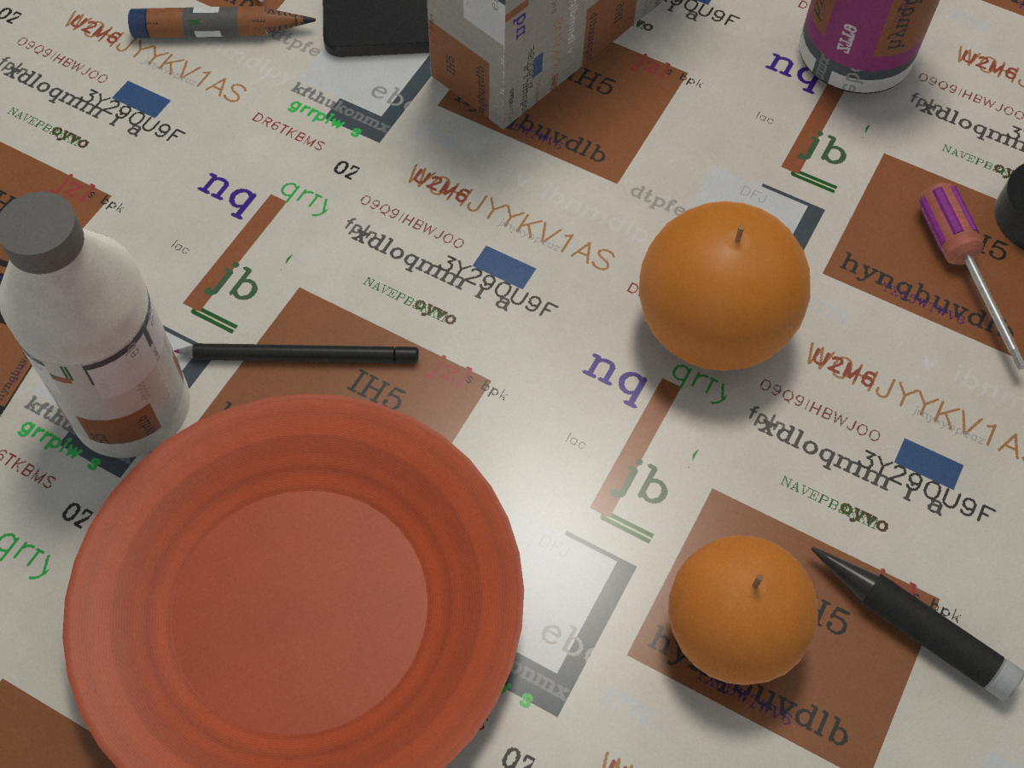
please estimate depth for the marker located at (210, 21)
Answer:
~715 mm
How far does the camera sit from the screwdriver located at (962, 246)?
Answer:
~643 mm
How far is the screwdriver located at (962, 246) from the surface at (525, 624)?
Answer:
~299 mm
the depth at the plate located at (294, 595)?
Answer:
~560 mm
What's nearer the camera in this picture, the surface at (510, 1) or the bottle located at (90, 328)?
Answer:
The bottle located at (90, 328)
